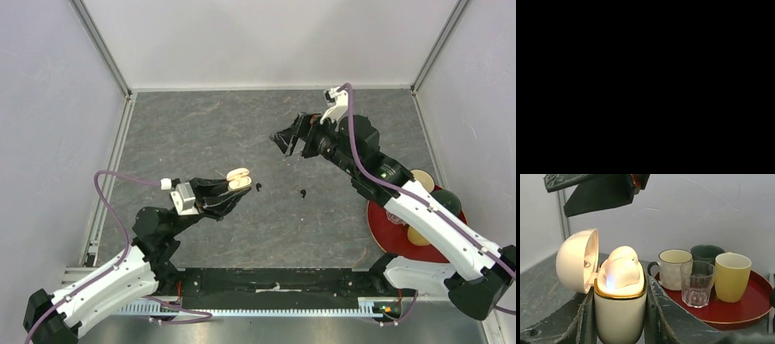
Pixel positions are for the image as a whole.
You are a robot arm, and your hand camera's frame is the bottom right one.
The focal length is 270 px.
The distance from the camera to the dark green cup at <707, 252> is 714 millimetres.
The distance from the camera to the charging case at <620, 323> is 105 millimetres.
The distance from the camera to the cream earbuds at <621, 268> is 111 millimetres.
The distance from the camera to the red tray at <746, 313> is 606 millimetres.
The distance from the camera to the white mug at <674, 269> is 669 millimetres.
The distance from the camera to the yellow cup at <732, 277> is 604 millimetres.
